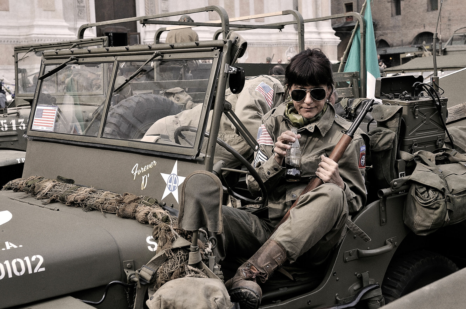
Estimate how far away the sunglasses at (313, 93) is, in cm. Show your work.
Edges: (290, 95), (325, 94)
Real size ≈ 14.0 cm
Apparent size = sqrt((325 - 290)^2 + (95 - 94)^2) = 35 px
Focal length ≈ 700 px
Distance from the camera = focal length * real size / apparent size = 700 * 14.0 / 35 = 280.0 cm
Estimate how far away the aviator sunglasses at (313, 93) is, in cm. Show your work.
Edges: (290, 95), (325, 94)
Real size ≈ 14.1 cm
Apparent size = sqrt((325 - 290)^2 + (95 - 94)^2) = 35 px
Distance from the camera = focal length * real size / apparent size = 700 * 14.1 / 35 = 282.0 cm
